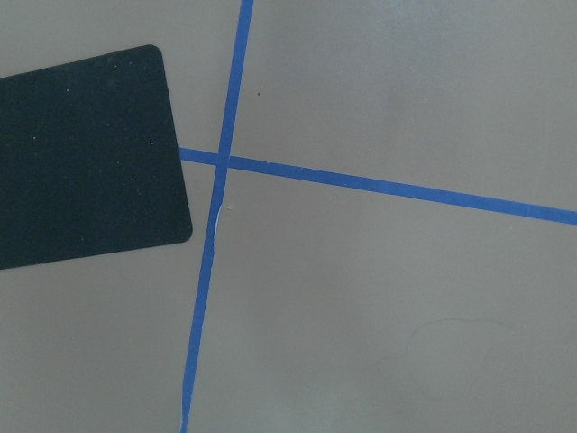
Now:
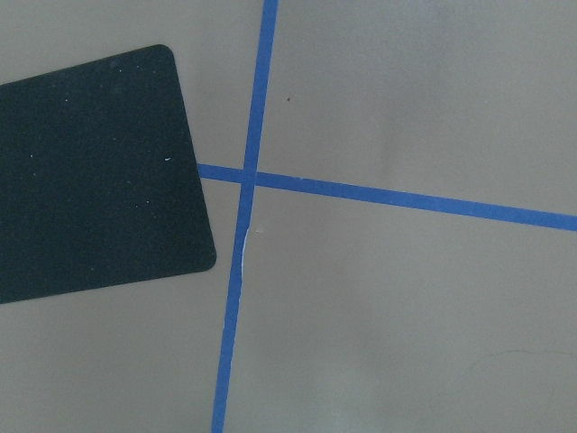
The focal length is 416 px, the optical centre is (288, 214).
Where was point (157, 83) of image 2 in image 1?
[146, 77]
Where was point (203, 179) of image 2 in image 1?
[182, 160]
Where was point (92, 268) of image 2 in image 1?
[82, 238]
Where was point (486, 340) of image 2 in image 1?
[426, 309]
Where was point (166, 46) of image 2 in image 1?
[155, 46]
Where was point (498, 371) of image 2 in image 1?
[437, 337]
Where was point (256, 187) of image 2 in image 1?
[229, 169]
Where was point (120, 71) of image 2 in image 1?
[115, 66]
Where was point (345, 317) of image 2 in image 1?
[304, 286]
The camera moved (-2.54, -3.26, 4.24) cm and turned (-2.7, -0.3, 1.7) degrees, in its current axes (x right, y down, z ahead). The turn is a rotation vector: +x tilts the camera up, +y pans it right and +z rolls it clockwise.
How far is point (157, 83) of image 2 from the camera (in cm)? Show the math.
Same point in image 1: (146, 77)
Lens distortion: small
With the camera's turn undone = (146, 77) rotated by (2.7, 0.3, -1.7) degrees = (142, 60)
Shift in y = 60 - 83 = -23 px
Pixels from centre = 60 - 214 = -154 px
Depth = (focal length * move down - pixels from centre * move ahead) / shift = (416 * (-3.26) - (-154) * 4.24) / (-23) = (-1356.16 - (-652.96)) / (-23) = -703.2 / (-23) = 30.6 cm
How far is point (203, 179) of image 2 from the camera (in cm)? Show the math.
Same point in image 1: (182, 160)
Lens distortion: small
With the camera's turn undone = (182, 160) rotated by (2.7, 0.3, -1.7) degrees = (182, 143)
Shift in y = 143 - 179 = -36 px
Pixels from centre = 143 - 214 = -71 px
Depth = (focal length * move down - pixels from centre * move ahead) / shift = (416 * (-3.26) - (-71) * 4.24) / (-36) = (-1356.16 - (-301.04)) / (-36) = -1055.12 / (-36) = 29.3 cm
